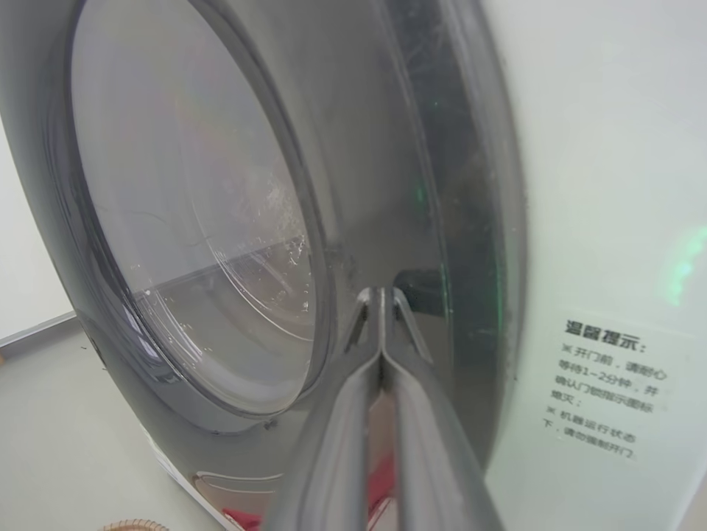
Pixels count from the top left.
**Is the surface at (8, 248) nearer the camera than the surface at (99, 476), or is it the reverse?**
The surface at (99, 476), by the look of it.

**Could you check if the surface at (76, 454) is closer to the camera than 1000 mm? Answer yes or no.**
yes

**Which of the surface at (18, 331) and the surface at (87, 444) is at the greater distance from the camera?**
I'd go with the surface at (18, 331).

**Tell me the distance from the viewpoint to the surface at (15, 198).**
Roughly 818 mm from the viewpoint.

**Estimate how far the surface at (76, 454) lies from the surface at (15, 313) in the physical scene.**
approx 464 mm

